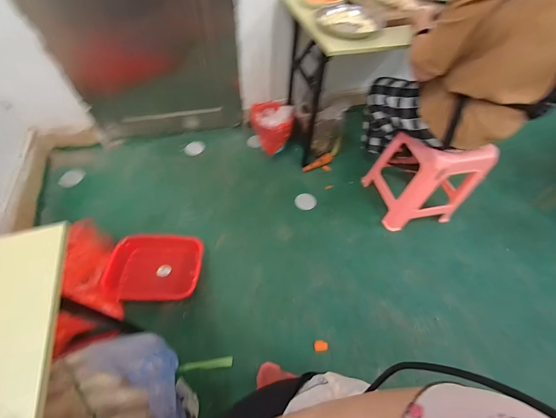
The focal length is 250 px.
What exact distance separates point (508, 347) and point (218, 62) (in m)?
1.911

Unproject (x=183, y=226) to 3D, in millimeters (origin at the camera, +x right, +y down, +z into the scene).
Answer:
(-477, 87, 1256)

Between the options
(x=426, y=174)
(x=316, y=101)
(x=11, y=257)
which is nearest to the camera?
(x=11, y=257)

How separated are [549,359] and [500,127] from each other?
1.001m

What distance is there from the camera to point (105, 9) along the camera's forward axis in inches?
42.16

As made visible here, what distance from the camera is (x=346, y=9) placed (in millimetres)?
1000

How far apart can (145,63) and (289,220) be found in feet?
3.652

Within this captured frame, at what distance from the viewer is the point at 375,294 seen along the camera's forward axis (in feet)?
3.686

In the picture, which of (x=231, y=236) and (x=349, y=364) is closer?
(x=349, y=364)

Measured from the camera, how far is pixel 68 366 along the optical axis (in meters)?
0.737

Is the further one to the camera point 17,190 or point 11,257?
point 17,190

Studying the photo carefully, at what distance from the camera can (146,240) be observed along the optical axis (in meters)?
1.119

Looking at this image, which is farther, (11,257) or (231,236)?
(231,236)

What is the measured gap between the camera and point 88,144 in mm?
1414

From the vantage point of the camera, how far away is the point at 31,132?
1.263m

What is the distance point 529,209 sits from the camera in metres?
1.375

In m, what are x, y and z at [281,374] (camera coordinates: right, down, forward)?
(0.011, 0.574, 0.863)

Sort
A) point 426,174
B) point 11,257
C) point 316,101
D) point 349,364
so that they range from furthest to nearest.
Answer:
point 316,101 > point 426,174 > point 349,364 > point 11,257

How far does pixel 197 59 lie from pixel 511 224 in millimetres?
1918

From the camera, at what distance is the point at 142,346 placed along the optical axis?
90.7cm

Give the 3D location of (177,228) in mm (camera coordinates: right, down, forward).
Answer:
(-505, 96, 1248)

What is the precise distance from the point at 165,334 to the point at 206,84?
50.85 inches

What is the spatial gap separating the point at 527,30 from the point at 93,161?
6.055ft
